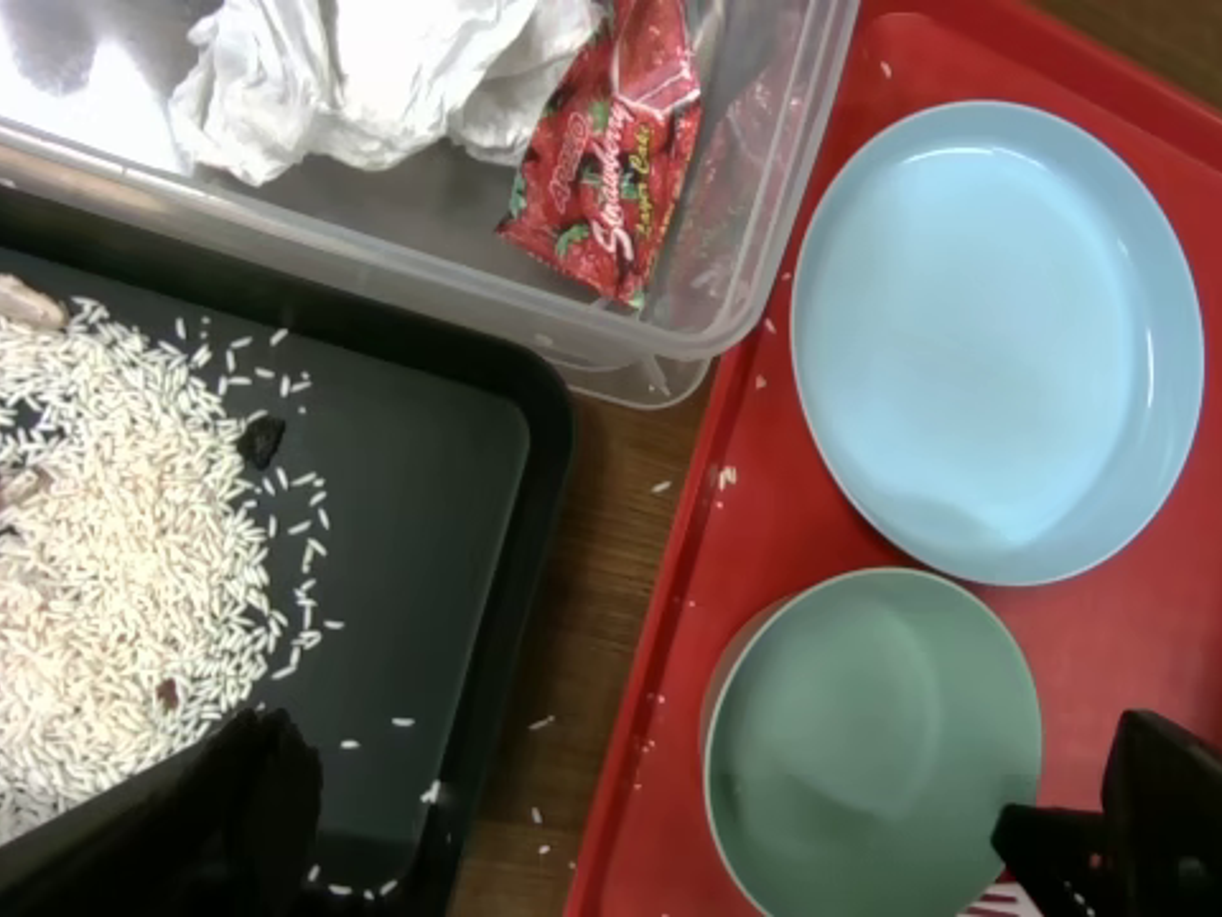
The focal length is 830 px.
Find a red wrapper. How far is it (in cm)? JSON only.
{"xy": [612, 143], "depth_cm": 27.3}
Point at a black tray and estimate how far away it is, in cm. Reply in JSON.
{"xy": [436, 431], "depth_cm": 26.8}
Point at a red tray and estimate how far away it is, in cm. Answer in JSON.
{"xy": [1182, 627], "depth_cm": 35.7}
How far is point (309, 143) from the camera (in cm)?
23.7
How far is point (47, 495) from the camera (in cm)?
23.3
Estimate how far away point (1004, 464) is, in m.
0.33
